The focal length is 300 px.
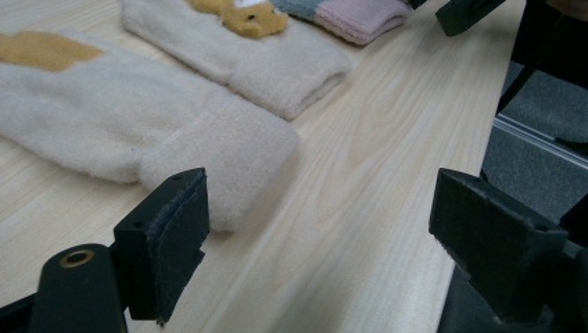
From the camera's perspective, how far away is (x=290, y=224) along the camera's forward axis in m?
0.151

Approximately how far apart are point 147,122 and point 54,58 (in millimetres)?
88

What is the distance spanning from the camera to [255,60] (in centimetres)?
20.1

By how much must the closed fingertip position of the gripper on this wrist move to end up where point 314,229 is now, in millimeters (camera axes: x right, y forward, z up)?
(0, 37, -24)

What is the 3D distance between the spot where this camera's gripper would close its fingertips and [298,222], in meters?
0.045

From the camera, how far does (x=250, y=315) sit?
0.126 metres

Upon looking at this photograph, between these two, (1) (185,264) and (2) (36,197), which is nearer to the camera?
(1) (185,264)

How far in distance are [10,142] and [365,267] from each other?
0.644 ft

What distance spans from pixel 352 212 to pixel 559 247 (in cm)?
10.0

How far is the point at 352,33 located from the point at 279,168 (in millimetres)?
143

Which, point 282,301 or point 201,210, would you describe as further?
point 282,301

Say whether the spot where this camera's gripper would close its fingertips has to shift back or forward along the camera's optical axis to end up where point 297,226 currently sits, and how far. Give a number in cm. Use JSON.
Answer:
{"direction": "forward", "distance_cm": 3.8}

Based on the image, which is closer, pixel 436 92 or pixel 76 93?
pixel 76 93

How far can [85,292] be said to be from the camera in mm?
53

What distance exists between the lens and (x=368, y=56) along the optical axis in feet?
0.794

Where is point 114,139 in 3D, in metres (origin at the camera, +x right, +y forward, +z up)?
(-0.089, 0.147, 0.013)

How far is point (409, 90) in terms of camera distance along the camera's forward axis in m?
0.222

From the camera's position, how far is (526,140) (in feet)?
3.666

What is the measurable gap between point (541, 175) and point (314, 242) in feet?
4.003

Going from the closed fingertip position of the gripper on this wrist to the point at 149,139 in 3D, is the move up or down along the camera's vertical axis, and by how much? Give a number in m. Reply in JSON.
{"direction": "up", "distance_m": 0.021}

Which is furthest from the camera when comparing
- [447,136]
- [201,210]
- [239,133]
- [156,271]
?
[447,136]

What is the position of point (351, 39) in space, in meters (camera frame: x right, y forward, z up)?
(0.046, 0.239, 0.101)

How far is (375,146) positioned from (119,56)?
0.582 feet

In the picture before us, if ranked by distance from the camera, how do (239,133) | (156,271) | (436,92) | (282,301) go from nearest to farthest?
1. (156,271)
2. (282,301)
3. (239,133)
4. (436,92)

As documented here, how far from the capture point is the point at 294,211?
0.510 feet

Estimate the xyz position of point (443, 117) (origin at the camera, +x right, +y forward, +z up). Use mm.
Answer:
(104, 209, 35)

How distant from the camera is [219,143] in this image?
0.151 m
